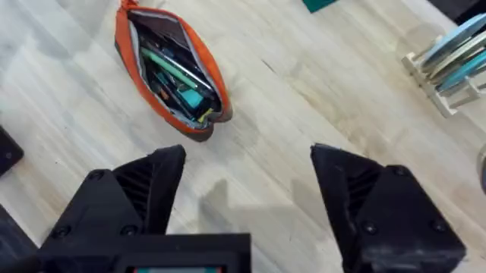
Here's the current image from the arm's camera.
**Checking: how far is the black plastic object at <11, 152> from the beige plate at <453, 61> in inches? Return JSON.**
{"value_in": 26.3}

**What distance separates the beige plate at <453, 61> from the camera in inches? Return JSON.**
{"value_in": 15.9}

